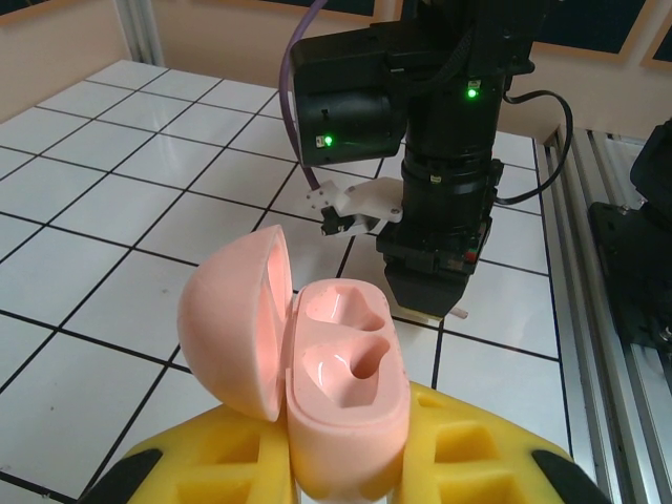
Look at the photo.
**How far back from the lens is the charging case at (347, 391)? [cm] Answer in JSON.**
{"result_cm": 7.3}

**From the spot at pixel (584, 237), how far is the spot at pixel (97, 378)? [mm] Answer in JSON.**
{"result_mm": 489}

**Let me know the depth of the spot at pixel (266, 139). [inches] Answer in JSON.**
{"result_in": 22.1}

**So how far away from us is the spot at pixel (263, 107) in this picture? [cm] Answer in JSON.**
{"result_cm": 62.5}

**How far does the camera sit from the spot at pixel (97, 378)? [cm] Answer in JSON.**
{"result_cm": 30.6}

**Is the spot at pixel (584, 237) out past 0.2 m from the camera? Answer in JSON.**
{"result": true}

